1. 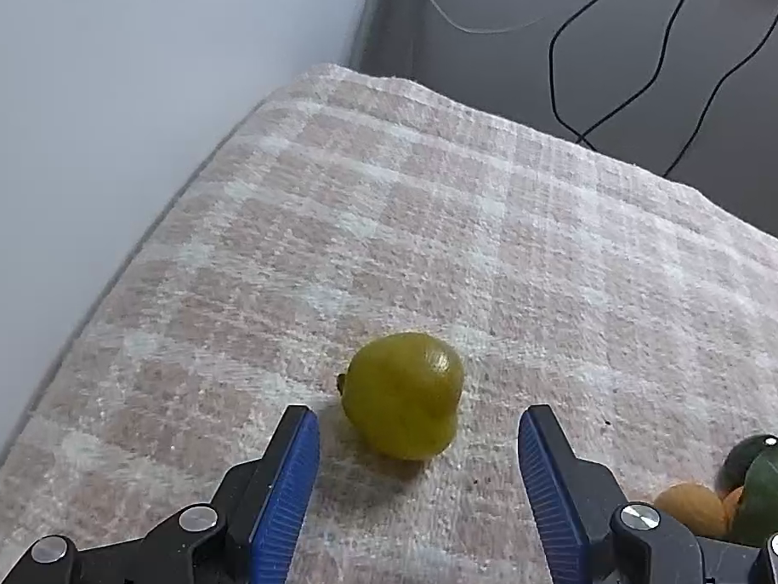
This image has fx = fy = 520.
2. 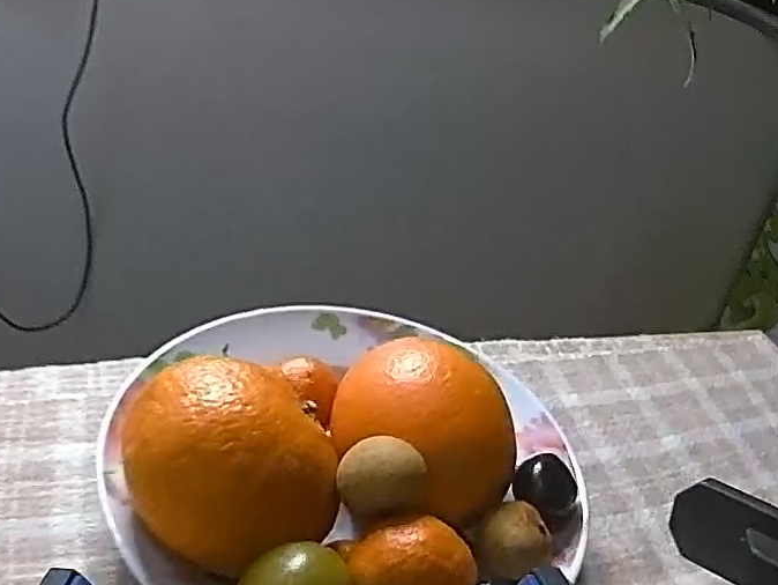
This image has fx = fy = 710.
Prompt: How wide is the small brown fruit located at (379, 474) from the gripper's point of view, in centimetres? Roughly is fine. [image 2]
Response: about 3 centimeters

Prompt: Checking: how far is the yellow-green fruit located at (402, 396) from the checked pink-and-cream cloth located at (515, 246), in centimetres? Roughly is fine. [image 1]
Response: about 11 centimeters

